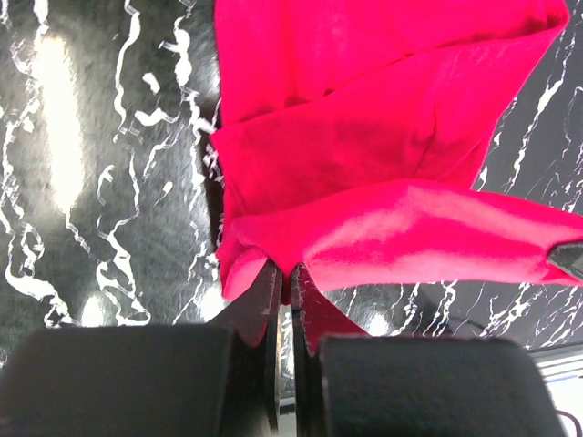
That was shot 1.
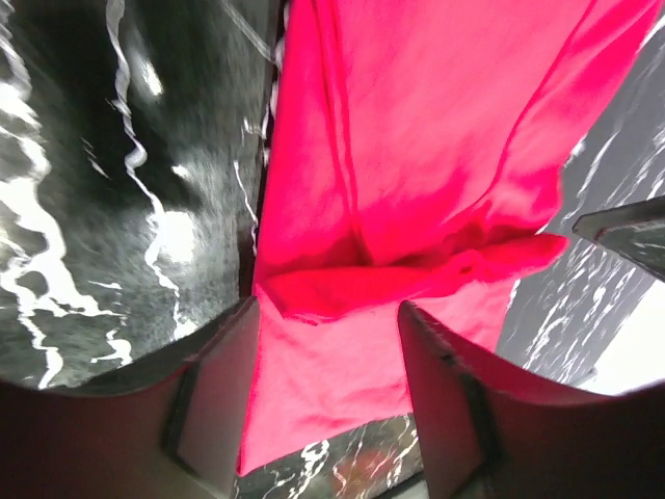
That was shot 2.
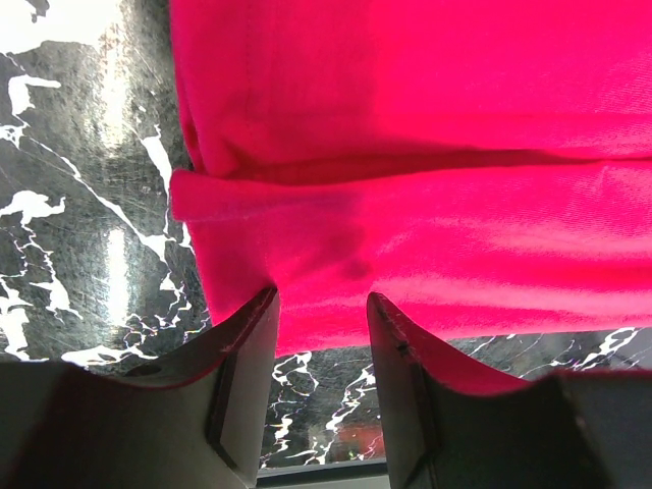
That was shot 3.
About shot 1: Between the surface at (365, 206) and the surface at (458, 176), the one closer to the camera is the surface at (365, 206).
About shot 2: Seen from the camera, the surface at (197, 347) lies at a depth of 3.7 in.
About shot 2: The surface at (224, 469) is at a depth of 4.0 in.
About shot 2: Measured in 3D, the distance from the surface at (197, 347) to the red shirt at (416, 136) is 5.6 in.
